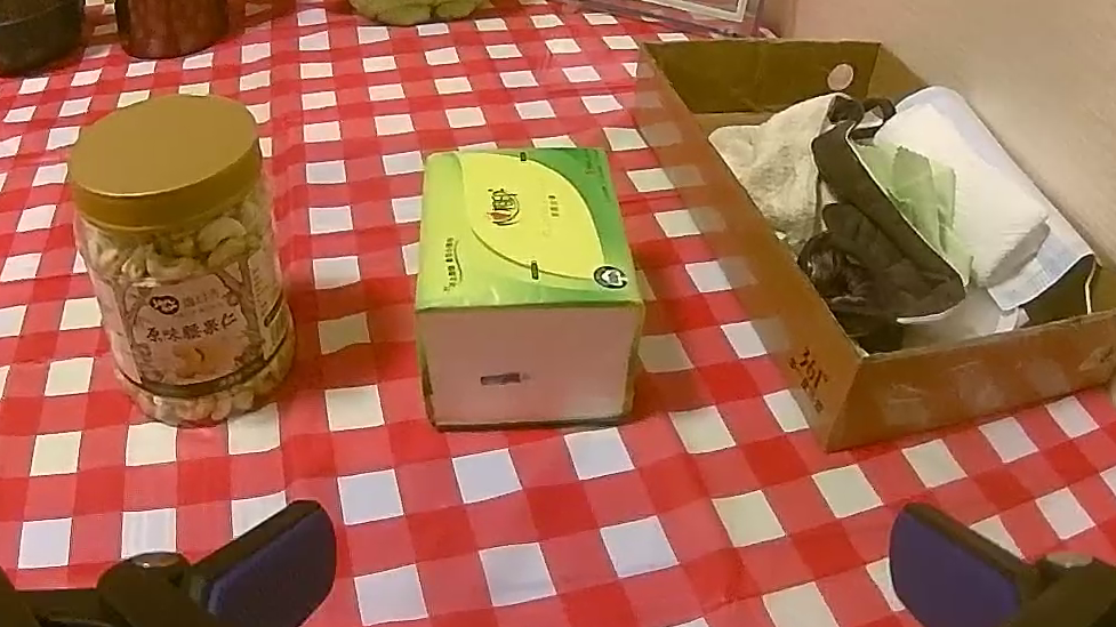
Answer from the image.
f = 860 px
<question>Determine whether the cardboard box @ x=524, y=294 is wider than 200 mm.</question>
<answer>no</answer>
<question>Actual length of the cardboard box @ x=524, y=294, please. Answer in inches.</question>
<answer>approximately 5.4 in</answer>
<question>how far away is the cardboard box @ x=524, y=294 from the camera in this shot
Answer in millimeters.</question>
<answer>approximately 350 mm</answer>
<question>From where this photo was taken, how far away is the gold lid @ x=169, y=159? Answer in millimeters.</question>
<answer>approximately 325 mm</answer>
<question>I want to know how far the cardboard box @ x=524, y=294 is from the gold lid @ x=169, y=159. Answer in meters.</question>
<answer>approximately 0.164 m</answer>
